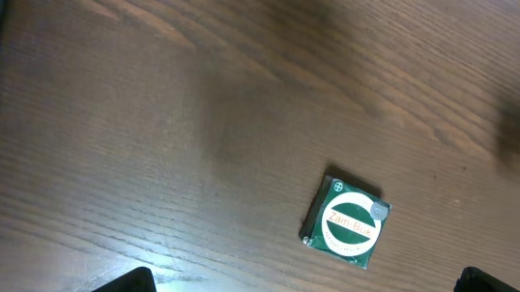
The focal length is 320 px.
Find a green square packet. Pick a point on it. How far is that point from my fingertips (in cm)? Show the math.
Where the fingertips would meet: at (299, 285), depth: about 9.5 cm
Green square packet: at (349, 213), depth: about 27.0 cm
Forward = object depth - fingertip depth = 27.0 - 9.5 = 17.5 cm
Right of the fingertips: about 4.1 cm
Down from the fingertips: about -0.1 cm
Straight-line distance = sqrt(forward^2 + right^2 + down^2) = sqrt(17.5^2 + 4.1^2 + (-0.1)^2) = 18.0 cm
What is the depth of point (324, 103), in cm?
28.9
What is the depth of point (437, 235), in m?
0.326
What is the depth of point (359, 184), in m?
0.300
